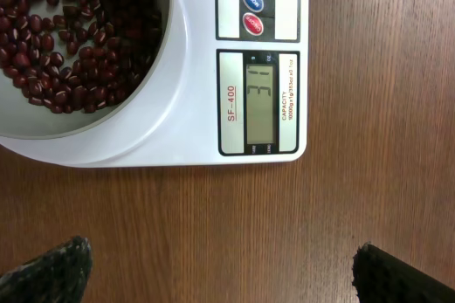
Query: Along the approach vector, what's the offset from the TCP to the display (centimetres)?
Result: 11.1 cm
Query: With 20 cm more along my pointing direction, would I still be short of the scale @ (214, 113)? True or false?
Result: false
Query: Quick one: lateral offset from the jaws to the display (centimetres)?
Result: right by 2.3 cm
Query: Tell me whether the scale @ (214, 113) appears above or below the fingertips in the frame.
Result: above
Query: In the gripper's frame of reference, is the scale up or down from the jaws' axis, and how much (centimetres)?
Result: up by 1.7 cm
